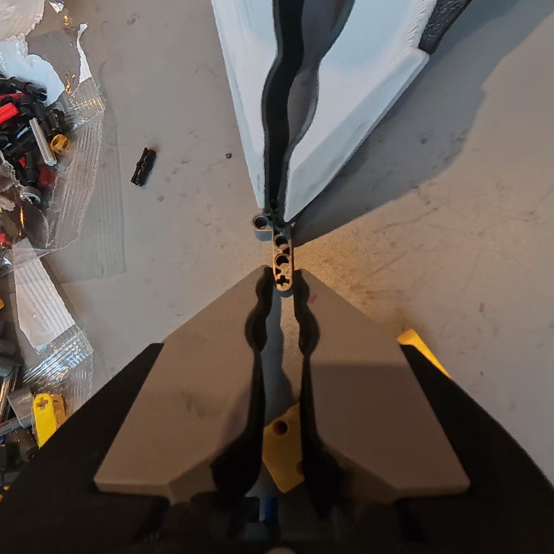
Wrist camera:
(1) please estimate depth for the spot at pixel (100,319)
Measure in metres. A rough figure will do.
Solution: 0.16 m
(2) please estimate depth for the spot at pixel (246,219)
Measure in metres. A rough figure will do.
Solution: 0.16 m
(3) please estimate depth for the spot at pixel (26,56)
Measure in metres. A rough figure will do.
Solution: 0.17 m
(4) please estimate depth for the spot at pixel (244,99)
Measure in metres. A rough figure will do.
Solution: 0.12 m
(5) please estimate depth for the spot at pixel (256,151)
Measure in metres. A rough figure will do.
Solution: 0.13 m
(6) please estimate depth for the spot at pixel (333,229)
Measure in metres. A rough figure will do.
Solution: 0.16 m
